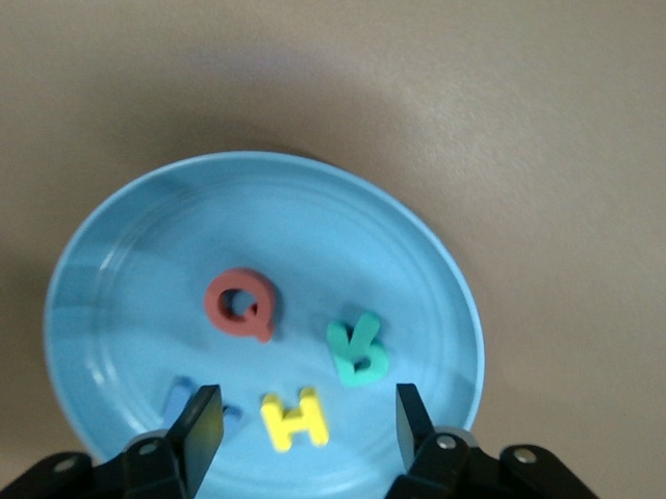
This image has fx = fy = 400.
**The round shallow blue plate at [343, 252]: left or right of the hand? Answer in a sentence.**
To bring the tool in line with the round shallow blue plate, nudge it right.

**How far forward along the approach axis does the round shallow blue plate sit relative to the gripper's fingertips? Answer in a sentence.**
Projected onto the approach axis, the distance from the fingertips to the round shallow blue plate comes to 0.025m.

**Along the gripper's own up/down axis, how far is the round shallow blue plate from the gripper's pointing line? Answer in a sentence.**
Relative to where the jaws point in the wrist view, the round shallow blue plate is 0.057m up.

